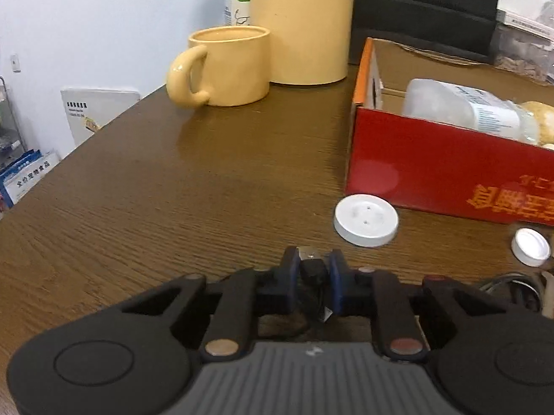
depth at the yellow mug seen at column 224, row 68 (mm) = 308
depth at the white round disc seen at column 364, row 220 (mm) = 191
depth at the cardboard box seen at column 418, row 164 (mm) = 189
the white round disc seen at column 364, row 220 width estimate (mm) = 40
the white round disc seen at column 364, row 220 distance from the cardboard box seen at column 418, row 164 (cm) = 5
